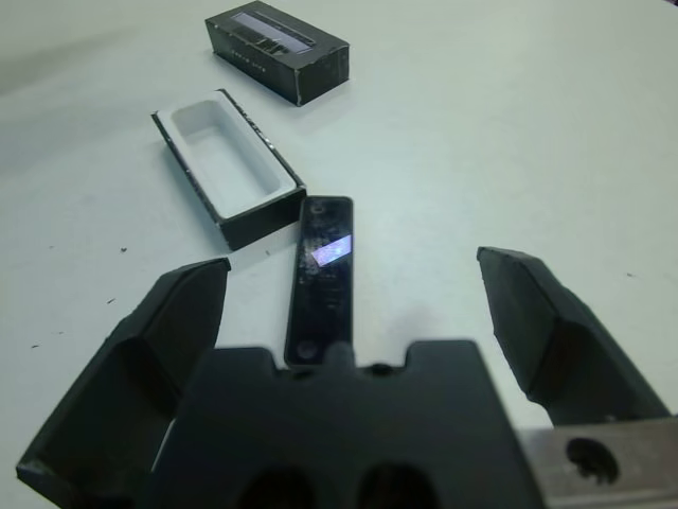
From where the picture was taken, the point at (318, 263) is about 0.148 m away.
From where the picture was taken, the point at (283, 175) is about 0.166 m away.
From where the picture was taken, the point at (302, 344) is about 0.130 m away.
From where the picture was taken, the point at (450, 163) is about 0.202 m away.
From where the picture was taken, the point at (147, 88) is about 0.239 m away.
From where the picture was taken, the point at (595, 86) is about 0.250 m away.
